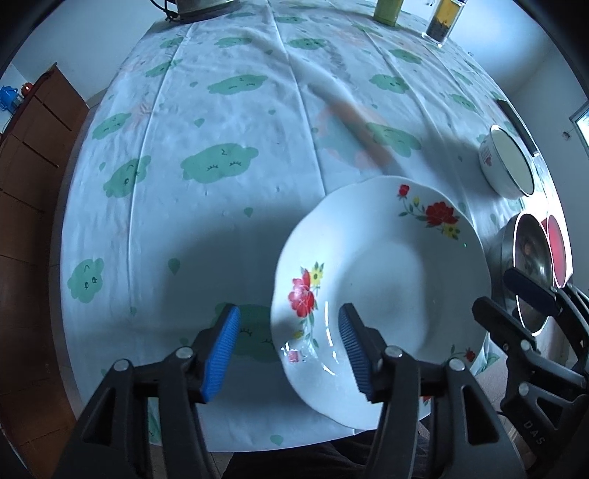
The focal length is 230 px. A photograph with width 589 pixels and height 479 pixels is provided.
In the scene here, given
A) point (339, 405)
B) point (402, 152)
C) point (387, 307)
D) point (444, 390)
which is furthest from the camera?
point (402, 152)

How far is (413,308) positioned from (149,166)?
0.279 m

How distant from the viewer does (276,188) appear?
0.184 metres

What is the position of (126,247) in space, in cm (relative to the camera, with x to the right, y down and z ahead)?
(-15.1, -0.4, 17.1)

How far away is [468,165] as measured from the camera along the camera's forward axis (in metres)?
0.200

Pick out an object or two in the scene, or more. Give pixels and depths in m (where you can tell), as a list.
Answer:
- white flowered plate (390, 279): 0.163 m
- steel bowl (530, 258)

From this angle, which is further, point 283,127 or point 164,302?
point 283,127

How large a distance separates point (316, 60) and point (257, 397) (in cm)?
38.8

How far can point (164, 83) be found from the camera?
0.215m

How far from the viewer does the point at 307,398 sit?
0.111 metres

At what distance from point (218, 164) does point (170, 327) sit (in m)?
0.148

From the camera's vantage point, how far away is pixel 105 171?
0.186m

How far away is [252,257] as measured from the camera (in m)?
0.172

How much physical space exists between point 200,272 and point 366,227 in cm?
13.1

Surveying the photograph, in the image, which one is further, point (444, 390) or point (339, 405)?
point (339, 405)

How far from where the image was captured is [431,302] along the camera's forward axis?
0.159m

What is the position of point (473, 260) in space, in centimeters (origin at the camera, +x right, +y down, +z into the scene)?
(15.2, 0.7, 13.8)

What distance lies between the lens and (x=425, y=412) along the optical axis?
4.19 inches
